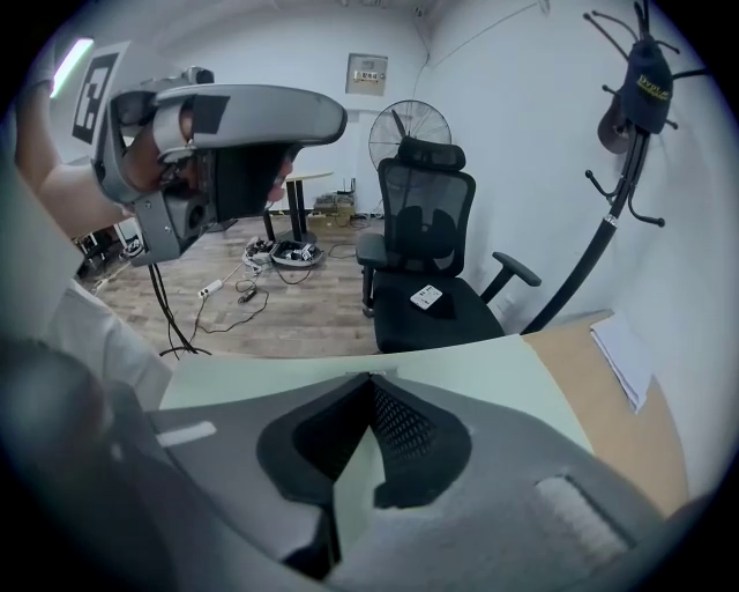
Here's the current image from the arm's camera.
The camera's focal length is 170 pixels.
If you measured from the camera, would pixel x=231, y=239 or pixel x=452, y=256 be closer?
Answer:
Pixel x=452, y=256
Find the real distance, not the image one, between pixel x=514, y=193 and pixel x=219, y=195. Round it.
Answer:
112cm
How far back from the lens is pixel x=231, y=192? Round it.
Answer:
11cm
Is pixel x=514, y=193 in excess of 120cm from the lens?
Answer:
No
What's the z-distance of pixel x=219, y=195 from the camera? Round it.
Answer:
11cm
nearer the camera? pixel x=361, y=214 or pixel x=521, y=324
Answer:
Pixel x=521, y=324
